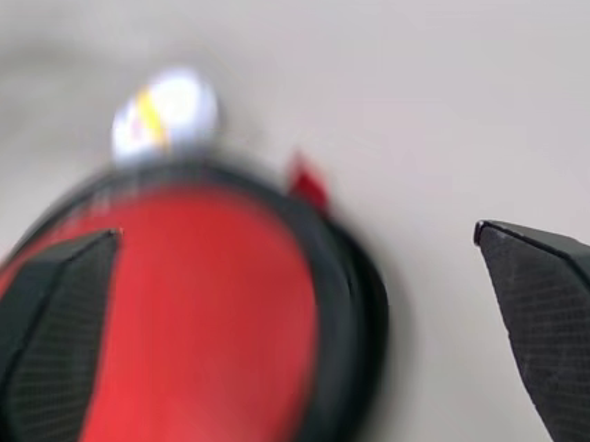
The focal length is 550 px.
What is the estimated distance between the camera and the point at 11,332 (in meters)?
0.064

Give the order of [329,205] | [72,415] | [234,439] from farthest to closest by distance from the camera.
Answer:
[329,205]
[234,439]
[72,415]

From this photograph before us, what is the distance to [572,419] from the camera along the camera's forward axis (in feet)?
0.266

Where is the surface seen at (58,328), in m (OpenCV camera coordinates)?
(-0.032, 0.015, 0.072)

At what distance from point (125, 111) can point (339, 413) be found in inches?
7.64

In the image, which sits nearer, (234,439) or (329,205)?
(234,439)

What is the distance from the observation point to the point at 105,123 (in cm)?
31.4

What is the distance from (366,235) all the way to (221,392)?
9.2 cm

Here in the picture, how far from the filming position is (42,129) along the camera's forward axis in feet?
1.062

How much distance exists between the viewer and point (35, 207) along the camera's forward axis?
0.277 m

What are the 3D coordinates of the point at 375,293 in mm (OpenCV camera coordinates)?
(31, 28, 221)

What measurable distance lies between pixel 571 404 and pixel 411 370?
0.127 m

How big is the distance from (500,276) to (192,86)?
22.7cm

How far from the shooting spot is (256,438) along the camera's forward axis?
18.7cm

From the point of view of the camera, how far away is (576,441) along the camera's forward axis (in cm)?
8.0

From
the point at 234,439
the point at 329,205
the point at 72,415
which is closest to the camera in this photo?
the point at 72,415

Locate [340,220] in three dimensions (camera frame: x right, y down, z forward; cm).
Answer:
(2.0, -0.1, 24.5)

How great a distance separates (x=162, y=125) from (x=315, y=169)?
0.274 feet

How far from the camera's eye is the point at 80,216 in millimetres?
257

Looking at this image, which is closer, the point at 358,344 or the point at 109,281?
the point at 109,281

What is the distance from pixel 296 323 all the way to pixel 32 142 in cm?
20.9

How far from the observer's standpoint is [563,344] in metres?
0.083

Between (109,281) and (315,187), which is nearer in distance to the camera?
(109,281)
